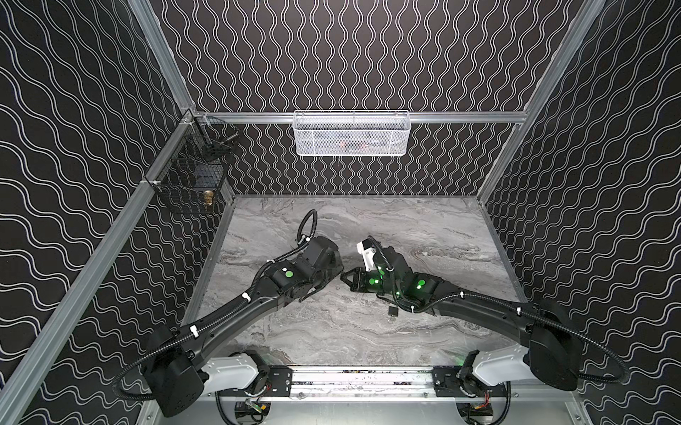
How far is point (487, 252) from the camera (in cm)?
104.0
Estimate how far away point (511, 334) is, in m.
0.466
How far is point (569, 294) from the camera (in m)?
0.762
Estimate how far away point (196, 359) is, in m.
0.414
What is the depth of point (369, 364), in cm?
79.3
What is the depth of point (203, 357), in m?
0.420
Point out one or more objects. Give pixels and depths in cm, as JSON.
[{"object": "right black padlock", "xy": [393, 314], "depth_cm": 87.5}, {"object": "aluminium base rail", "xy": [308, 383], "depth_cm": 76.9}, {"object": "black wire basket", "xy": [189, 177], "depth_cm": 94.8}, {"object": "brass object in basket", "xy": [208, 193], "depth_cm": 82.6}]
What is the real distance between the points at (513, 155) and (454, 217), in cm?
32.5
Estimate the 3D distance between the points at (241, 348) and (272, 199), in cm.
63.2
